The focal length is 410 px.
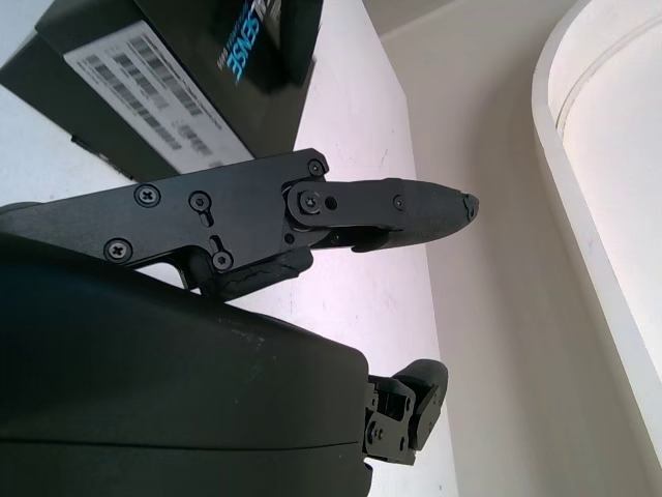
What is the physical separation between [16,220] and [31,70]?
11.3 centimetres

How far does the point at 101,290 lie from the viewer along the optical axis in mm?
52

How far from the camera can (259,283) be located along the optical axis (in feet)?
0.275

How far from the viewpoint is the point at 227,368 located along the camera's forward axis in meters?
0.063

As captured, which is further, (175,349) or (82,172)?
(82,172)

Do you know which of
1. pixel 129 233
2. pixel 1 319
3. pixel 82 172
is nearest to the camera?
pixel 1 319

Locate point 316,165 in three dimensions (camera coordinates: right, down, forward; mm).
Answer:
(-5, -19, 90)

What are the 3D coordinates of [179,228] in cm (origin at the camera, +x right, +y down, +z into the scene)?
(-2.8, -0.4, 7.1)

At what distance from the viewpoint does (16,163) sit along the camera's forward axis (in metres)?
0.146

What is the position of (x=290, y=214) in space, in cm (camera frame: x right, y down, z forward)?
(-1.0, -0.7, 8.4)

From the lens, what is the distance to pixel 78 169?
0.167m

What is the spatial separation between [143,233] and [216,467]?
3.9 cm

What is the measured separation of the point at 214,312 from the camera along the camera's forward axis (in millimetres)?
64

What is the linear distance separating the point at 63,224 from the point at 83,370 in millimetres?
25

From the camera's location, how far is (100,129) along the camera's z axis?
0.516 ft

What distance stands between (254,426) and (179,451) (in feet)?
0.042

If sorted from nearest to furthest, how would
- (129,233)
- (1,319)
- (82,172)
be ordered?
(1,319)
(129,233)
(82,172)

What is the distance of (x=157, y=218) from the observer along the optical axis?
6.9 cm

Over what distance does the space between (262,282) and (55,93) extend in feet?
0.399

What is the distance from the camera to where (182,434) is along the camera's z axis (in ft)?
0.188

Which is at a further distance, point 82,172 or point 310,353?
point 82,172

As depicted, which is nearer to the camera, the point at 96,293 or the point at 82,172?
the point at 96,293
